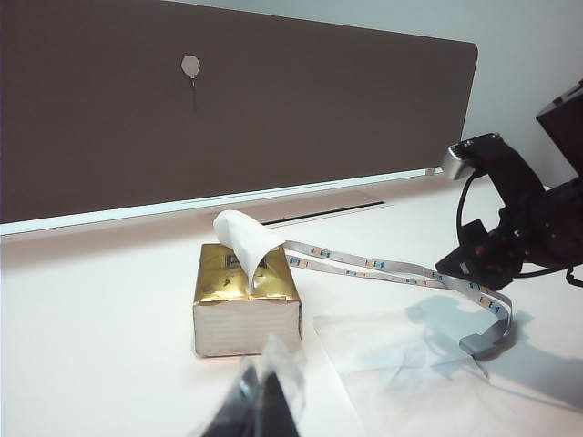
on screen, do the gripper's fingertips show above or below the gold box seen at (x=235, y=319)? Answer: below
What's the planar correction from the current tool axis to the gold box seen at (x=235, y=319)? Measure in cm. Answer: 5.1 to the left, then 18.1 down
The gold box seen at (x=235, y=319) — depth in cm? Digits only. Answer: 37.4
